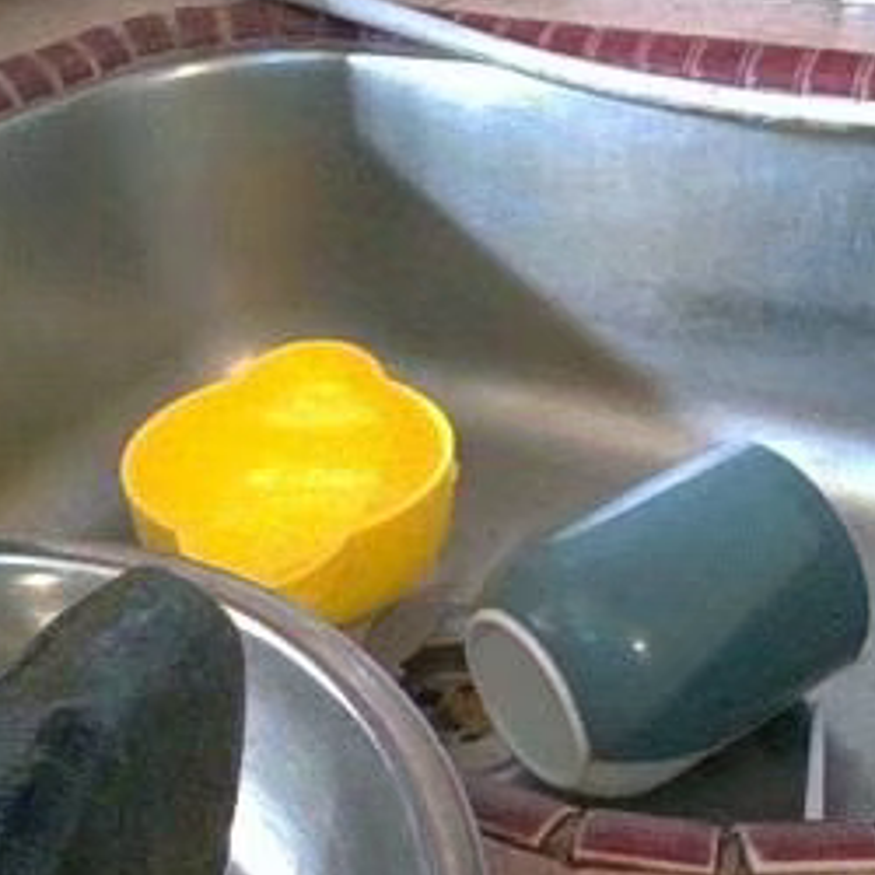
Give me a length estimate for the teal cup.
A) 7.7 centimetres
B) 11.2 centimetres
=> B)
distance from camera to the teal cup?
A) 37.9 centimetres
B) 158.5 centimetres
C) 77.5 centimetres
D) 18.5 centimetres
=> A)
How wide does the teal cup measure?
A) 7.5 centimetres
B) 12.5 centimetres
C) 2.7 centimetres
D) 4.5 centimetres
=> A)
